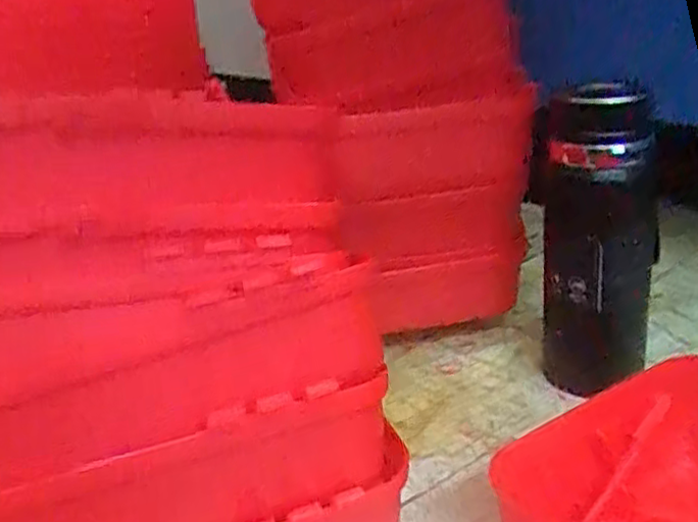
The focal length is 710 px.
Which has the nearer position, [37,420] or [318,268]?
[37,420]

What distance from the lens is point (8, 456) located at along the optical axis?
325 mm

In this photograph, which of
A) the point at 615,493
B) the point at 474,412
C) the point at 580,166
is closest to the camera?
the point at 615,493

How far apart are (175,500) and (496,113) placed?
398 millimetres

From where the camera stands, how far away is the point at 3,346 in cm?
33.1

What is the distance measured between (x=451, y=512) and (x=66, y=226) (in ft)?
1.013

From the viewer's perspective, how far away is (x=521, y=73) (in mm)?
581

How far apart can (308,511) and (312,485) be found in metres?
0.014

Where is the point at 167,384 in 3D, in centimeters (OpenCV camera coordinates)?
(-8.9, 6.1, 35.0)

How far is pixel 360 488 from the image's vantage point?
38.9cm

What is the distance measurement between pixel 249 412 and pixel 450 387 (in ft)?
0.960

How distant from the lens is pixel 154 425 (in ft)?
1.134

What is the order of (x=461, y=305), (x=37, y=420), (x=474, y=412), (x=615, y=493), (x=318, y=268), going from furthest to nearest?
(x=461, y=305)
(x=474, y=412)
(x=615, y=493)
(x=318, y=268)
(x=37, y=420)

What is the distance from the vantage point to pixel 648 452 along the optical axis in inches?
17.35

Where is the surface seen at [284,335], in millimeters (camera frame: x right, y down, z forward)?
(-33, 39, 365)

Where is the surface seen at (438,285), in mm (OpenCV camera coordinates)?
(80, 22, 632)

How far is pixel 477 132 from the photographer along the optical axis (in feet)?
1.944

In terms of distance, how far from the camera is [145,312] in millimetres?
347

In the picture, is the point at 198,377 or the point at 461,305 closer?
the point at 198,377

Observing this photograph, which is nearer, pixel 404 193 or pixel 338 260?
pixel 338 260

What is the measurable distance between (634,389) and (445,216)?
0.748ft

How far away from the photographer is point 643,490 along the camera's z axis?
0.432m

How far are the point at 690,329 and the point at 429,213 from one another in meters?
0.281
